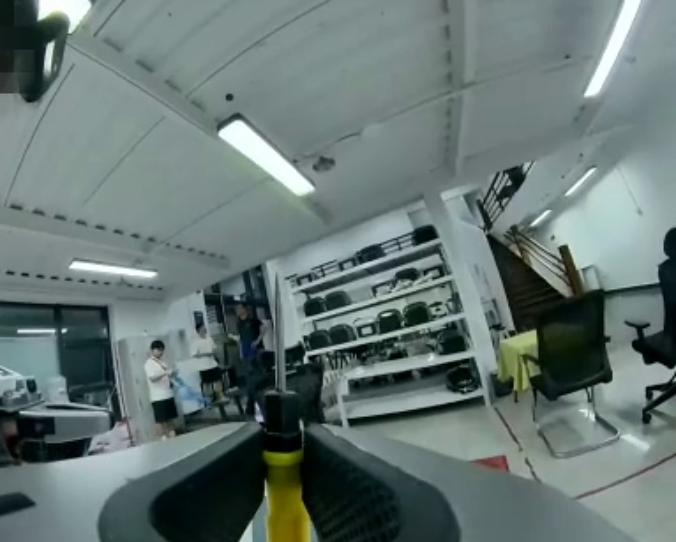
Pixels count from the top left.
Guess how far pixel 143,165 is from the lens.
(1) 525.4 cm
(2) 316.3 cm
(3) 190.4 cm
3
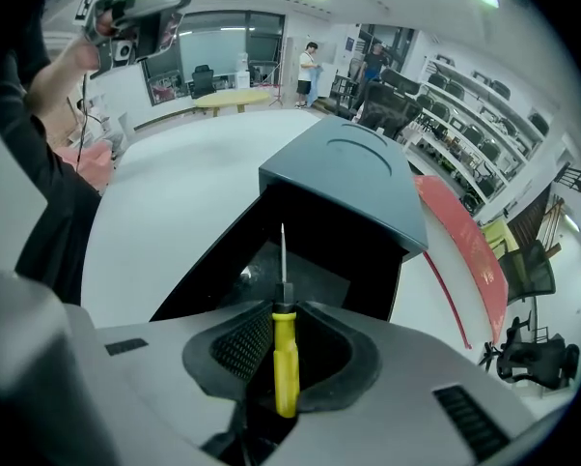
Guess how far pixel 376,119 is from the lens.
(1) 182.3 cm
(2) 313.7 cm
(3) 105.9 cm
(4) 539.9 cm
3
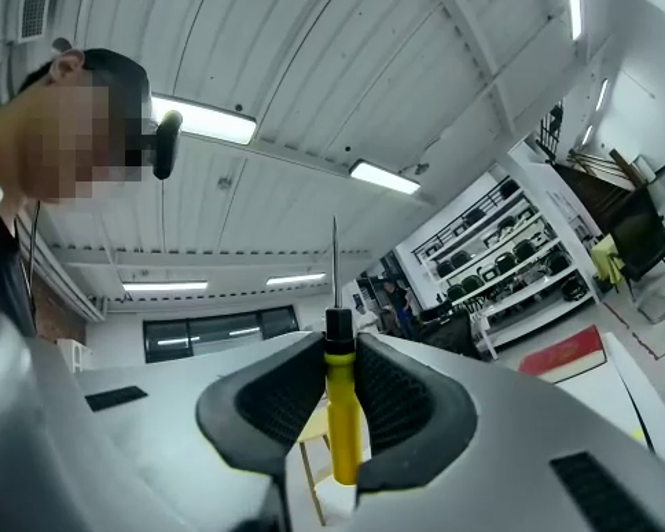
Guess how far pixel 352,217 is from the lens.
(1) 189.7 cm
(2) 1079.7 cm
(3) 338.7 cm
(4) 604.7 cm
3
